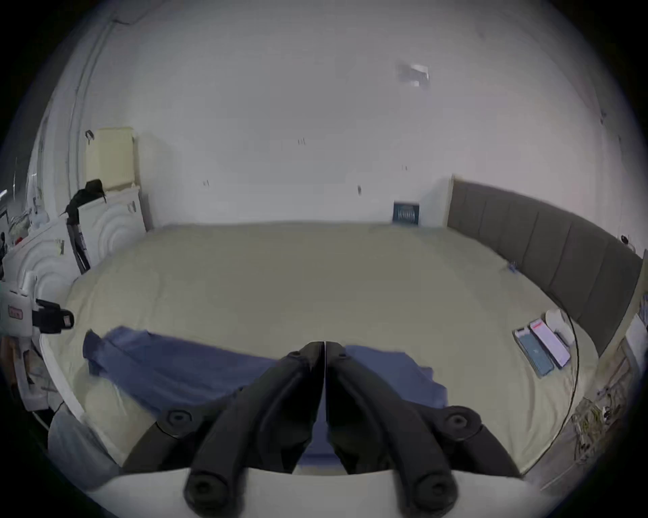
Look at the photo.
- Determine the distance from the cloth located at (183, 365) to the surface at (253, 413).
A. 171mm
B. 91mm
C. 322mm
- C
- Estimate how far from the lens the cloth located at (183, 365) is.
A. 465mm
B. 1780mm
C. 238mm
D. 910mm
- C
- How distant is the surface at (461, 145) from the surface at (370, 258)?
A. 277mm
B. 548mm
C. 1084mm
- C
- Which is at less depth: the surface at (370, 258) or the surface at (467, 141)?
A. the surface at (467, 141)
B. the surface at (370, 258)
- B
